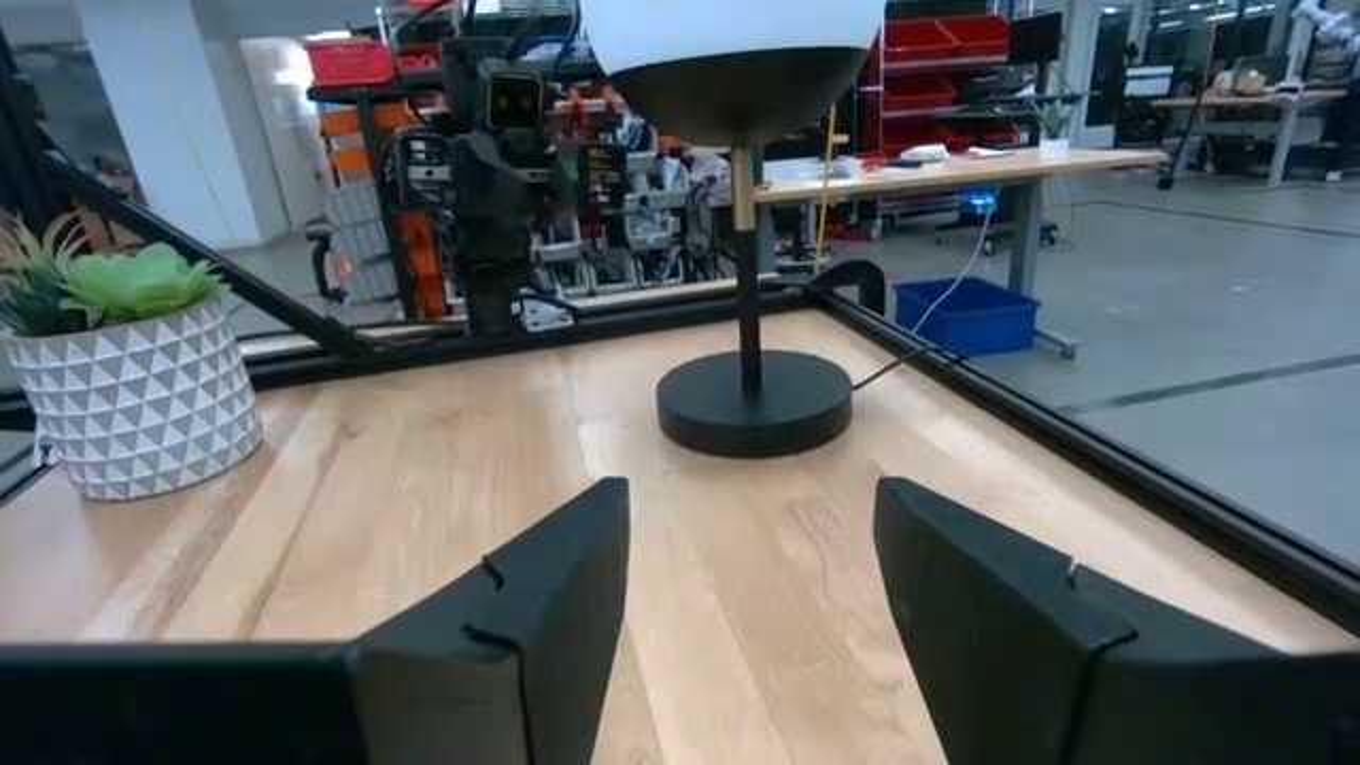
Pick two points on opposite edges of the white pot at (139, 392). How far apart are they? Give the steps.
Real size: about 12.2 cm
Edge pixels: (122, 326), (153, 493)
Size in the image = sqrt((153 - 122)^2 + (493 - 326)^2) = 170 px
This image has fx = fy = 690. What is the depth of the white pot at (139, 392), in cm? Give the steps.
Distance = focal length * real size / size in the image = 690 * 12.2 / 170 = 49.5 cm
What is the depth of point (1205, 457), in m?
2.008
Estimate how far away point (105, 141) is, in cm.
472.8
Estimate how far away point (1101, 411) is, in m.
2.337
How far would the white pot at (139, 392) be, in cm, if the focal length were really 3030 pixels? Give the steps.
Distance = focal length * real size / size in the image = 3030 * 12.2 / 170 = 217.4 cm
